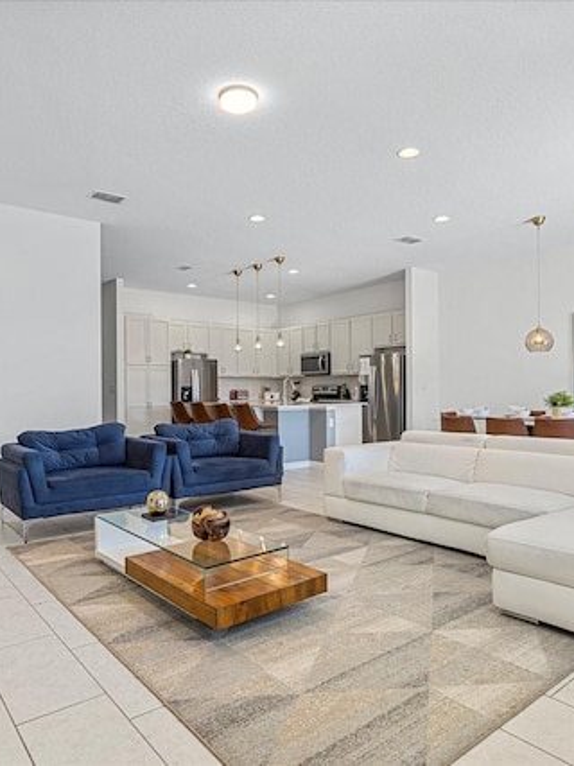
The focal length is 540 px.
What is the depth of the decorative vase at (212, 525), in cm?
303.3
